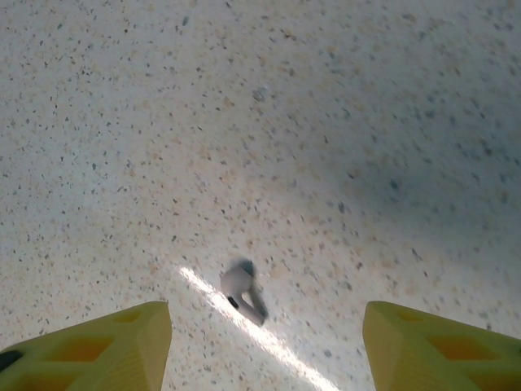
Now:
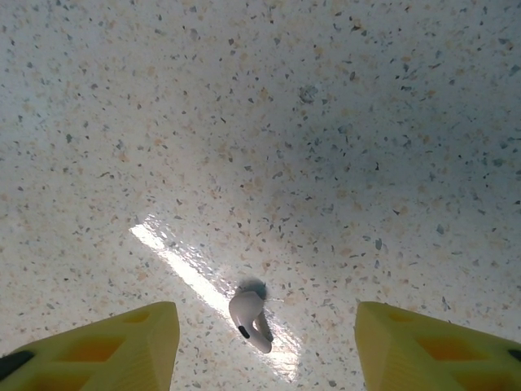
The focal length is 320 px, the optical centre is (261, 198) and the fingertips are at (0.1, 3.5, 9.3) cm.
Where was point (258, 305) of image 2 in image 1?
[246, 279]
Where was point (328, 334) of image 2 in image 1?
[314, 302]
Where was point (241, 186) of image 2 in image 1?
[220, 178]
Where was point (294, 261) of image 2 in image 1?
[272, 235]
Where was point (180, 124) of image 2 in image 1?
[169, 138]
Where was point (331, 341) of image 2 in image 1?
[318, 309]
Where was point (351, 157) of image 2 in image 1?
[302, 136]
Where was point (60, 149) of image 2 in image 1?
[89, 176]
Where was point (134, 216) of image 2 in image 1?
[143, 219]
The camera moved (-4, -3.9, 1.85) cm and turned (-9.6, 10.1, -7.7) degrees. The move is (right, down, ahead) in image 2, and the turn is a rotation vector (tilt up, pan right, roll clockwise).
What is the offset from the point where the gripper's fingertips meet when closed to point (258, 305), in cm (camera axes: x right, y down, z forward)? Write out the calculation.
In image 1: (246, 279)
Lens distortion: small
Without the rotation = (246, 279) rotated by (9.6, -10.1, 7.7) degrees = (182, 219)
Parallax in y = 219 − 305 = -86 px
Pixels from centre = 219 − 198 = 21 px
Depth = (focal length × move down − pixels from centre × move ahead) / parallax = (320 × (-3.9) − 21 × 1.85) / (-86) = (-1248 − 38.85) / (-86) = -1286.85 / (-86) = 15.0 cm
Right of the camera = (x − centre x) × depth / focal length = (258 − 261) × 15.0 / 320 = -0.1 cm
Down from the camera = (y − centre y) × depth / focal length = (305 − 198) × 15.0 / 320 = 5.0 cm
Offset = (right, down, depth) − fingertips = (-0.1, 5.0, 15.0) − (0.1, 3.5, 9.3) = (-0.2, 1.5, 5.7) cm
Is that point where the fingertips would close? no
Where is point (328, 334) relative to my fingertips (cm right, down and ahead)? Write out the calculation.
In image 1: (314, 302)
Lens distortion: small
Without the rotation = (314, 302) rotated by (9.6, -10.1, 7.7) degrees = (246, 247)
Parallax in y = 247 − 334 = -87 px
Pixels from centre = 247 − 198 = 49 px
Depth = (focal length × move down − pixels from centre × move ahead) / parallax = (320 × (-3.9) − 49 × 1.85) / (-87) = (-1248 − 90.65) / (-87) = -1338.65 / (-87) = 15.4 cm
Right of the camera = (x − centre x) × depth / focal length = (328 − 261) × 15.4 / 320 = 3.2 cm
Down from the camera = (y − centre y) × depth / focal length = (334 − 198) × 15.4 / 320 = 6.5 cm
Offset = (right, down, depth) − fingertips = (3.2, 6.5, 15.4) − (0.1, 3.5, 9.3) = (3.1, 3.0, 6.1) cm
Is that point where the fingertips would close? no
